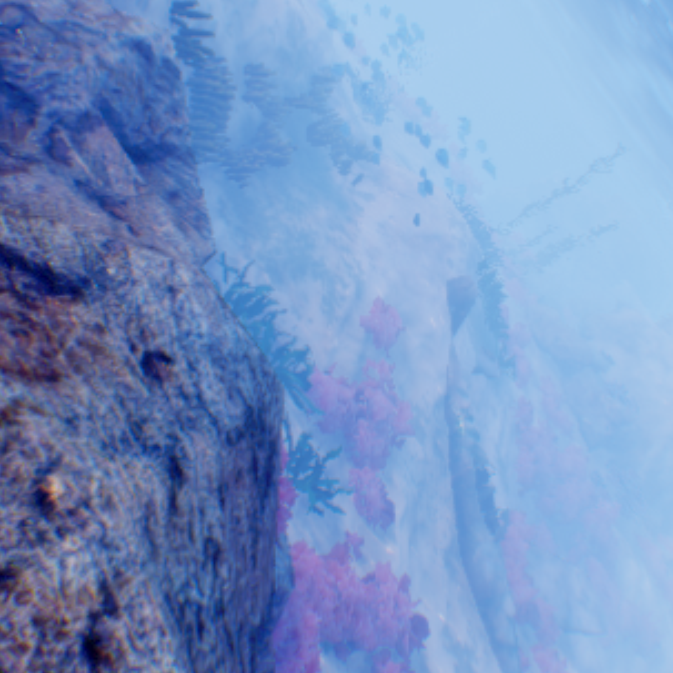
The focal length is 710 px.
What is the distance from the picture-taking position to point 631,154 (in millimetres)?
54242

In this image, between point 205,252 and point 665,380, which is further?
point 665,380

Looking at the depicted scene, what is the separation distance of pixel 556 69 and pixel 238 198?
63.8 m

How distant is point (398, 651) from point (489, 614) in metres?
4.53

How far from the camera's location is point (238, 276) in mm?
14350

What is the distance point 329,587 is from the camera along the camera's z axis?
1078 cm

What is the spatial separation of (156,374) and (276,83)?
1575cm

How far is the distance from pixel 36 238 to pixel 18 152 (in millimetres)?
1771

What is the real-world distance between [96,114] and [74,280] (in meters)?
2.62

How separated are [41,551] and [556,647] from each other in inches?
772

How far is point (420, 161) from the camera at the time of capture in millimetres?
33850

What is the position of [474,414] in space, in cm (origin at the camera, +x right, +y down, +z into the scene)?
(406, 213, 2104)

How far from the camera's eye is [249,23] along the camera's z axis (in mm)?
16676

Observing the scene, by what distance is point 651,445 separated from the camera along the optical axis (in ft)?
100

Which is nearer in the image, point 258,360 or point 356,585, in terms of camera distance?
point 258,360

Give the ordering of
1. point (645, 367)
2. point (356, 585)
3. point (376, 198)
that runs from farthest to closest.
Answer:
1. point (645, 367)
2. point (376, 198)
3. point (356, 585)

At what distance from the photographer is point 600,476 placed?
28.4 meters

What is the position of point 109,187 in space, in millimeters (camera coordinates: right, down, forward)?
(-1824, -1239, 5839)

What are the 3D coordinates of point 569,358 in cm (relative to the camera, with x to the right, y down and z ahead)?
(1007, 84, 3035)

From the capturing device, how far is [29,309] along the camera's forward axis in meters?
3.65

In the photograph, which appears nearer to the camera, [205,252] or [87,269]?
[87,269]

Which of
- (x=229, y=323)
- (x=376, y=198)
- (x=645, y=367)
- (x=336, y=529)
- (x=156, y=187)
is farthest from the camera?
(x=645, y=367)

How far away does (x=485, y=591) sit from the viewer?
17.1 metres
